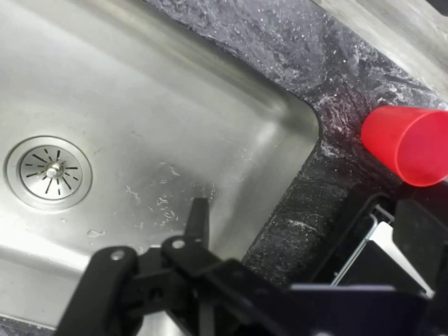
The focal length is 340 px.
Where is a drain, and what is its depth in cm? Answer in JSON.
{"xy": [48, 169], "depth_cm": 50.6}
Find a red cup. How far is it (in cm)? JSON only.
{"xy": [420, 150], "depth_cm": 35.9}
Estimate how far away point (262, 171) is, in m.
0.53
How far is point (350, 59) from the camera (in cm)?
37.5
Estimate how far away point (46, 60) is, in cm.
45.4
